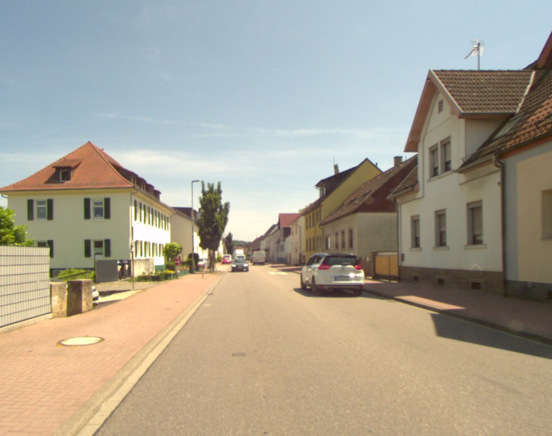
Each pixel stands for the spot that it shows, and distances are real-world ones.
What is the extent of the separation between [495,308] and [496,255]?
3.08 metres

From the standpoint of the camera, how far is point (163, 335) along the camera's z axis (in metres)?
7.83

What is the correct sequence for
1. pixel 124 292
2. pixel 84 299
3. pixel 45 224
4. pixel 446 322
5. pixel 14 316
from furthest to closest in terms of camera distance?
pixel 45 224 → pixel 124 292 → pixel 84 299 → pixel 446 322 → pixel 14 316

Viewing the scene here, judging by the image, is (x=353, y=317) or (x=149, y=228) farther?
(x=149, y=228)

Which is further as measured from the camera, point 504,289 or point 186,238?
point 186,238

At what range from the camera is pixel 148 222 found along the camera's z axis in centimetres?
3957

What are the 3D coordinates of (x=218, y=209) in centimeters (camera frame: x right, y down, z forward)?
(-533, -64, 3476)

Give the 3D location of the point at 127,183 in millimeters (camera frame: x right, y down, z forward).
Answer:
(-12983, -2914, 33497)

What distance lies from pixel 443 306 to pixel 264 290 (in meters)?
8.50

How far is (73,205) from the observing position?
109 ft

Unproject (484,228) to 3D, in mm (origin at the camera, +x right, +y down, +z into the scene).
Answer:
(7064, 438, 14540)

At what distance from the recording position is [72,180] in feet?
112

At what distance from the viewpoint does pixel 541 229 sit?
1172 centimetres

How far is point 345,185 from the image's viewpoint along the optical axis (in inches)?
1622

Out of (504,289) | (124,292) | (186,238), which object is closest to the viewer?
(504,289)

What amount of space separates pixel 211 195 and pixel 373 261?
51.8 ft

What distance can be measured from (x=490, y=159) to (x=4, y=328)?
1457cm

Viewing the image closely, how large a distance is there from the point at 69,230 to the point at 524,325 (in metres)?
33.5

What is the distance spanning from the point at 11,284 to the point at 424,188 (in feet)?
55.4

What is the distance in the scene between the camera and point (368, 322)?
382 inches

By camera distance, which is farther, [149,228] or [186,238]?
[186,238]

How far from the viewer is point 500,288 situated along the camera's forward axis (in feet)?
44.4

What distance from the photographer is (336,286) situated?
13612 mm
